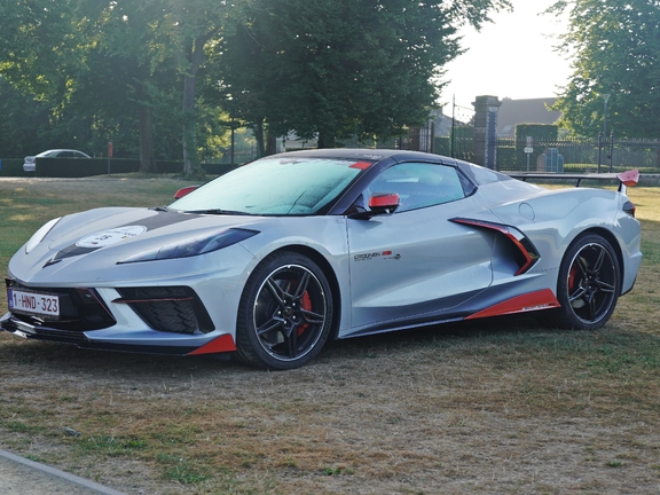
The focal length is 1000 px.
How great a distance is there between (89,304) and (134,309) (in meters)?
0.27

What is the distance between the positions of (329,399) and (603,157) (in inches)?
2165

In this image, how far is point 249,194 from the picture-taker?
673 centimetres

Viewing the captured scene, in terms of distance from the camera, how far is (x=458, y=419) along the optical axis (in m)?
4.81

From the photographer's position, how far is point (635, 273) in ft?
26.4

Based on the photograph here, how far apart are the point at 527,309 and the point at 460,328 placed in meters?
0.62

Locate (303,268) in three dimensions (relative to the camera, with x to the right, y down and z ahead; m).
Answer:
(-0.16, 0.13, 5.98)

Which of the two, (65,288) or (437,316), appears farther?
(437,316)

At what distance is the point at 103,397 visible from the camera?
5.17 meters

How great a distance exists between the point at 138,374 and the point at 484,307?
8.35 feet

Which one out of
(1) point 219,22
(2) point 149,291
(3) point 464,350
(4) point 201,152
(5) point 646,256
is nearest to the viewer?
(2) point 149,291

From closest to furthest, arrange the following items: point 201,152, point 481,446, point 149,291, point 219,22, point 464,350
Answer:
point 481,446, point 149,291, point 464,350, point 219,22, point 201,152

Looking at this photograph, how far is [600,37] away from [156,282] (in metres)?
59.4

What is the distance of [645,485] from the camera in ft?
12.6

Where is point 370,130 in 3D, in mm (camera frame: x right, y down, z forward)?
(1713, -4948, 42020)

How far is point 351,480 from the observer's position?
150 inches

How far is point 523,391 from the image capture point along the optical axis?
5.46 metres

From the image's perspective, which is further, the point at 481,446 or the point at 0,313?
the point at 0,313

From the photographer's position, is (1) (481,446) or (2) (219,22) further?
(2) (219,22)

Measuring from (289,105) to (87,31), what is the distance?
9.19 meters

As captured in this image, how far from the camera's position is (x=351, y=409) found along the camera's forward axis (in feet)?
16.4

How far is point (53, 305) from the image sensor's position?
5.70m

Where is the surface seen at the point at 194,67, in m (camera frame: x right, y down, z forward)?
(-5.45, -7.25, 39.98)
